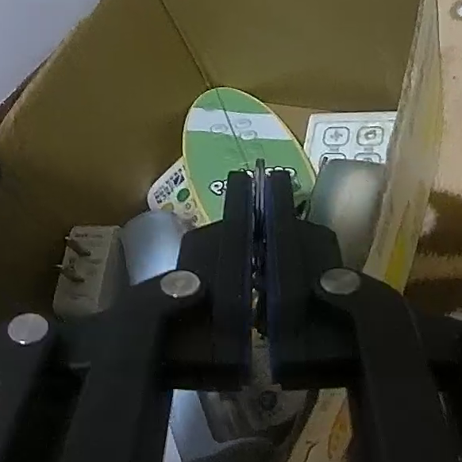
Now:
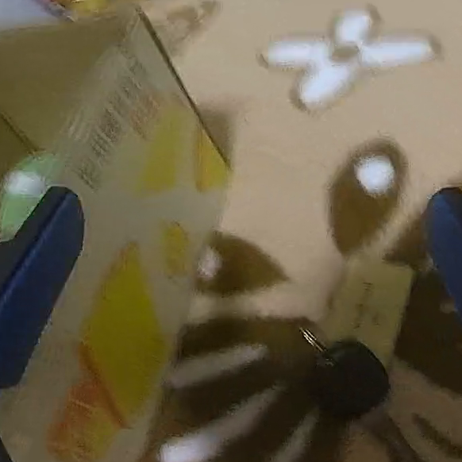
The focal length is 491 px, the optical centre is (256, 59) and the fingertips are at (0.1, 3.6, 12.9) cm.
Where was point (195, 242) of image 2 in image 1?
[426, 197]
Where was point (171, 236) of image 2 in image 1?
[419, 191]
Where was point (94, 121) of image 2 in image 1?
[418, 70]
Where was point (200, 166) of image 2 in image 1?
[436, 119]
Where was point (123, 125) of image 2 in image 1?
[425, 75]
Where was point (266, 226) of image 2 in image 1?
out of view
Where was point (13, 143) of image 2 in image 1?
[194, 76]
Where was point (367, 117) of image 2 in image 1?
out of view
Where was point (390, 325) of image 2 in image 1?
out of view
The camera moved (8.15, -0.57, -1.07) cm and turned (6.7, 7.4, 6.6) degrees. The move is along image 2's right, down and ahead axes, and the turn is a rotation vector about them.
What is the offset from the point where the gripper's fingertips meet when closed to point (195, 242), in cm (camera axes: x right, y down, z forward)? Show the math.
In image 1: (426, 197)
Lens distortion: too large to triangulate
Estimated depth ≈ 20.7 cm
Right of the camera ≈ -2.7 cm
Down from the camera ≈ 8.2 cm
Offset = (right, down, depth) − fingertips = (-2.7, 8.2, 20.7) − (0.1, 3.6, 12.9) = (-2.8, 4.6, 7.8) cm
Between the fingers? no
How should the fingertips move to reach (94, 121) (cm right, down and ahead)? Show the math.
In image 1: (418, 70)
Lens distortion: small
Without the rotation = (418, 70) rotated by (-6.7, -7.4, -6.6) degrees = (355, 112)
Shift in x = 355 − 94 = 261 px
Pixels from centre = 355 − 256 = 99 px
Depth = (focal length × move right − pixels from centre × move ahead) / shift = (491 × 8.15 − 99 × (-1.07)) / 261 = (4001.65 − (-105.93)) / 261 = 4107.58 / 261 = 15.7 cm
Right of the camera ≈ -5.4 cm
Down from the camera ≈ 2.1 cm
Offset = (right, down, depth) − fingertips = (-5.4, 2.1, 15.7) − (0.1, 3.6, 12.9) = (-5.5, -1.5, 2.8) cm
Between the fingers? no
